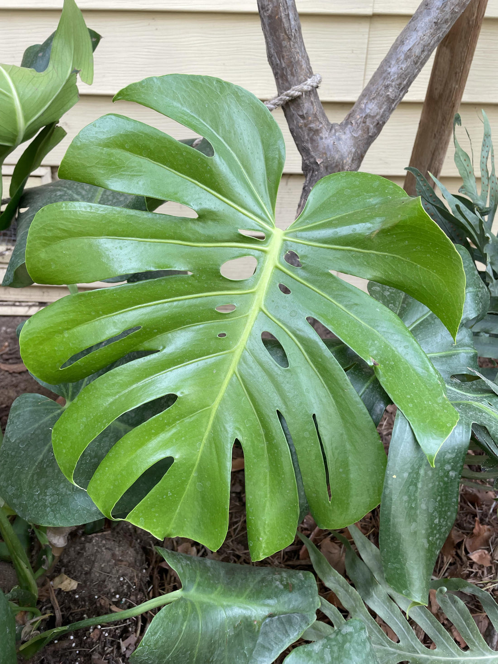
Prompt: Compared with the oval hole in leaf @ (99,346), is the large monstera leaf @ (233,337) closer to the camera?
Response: Yes.

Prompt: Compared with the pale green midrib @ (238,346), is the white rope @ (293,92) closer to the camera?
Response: No.

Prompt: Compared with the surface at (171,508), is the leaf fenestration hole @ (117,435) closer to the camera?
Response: No.

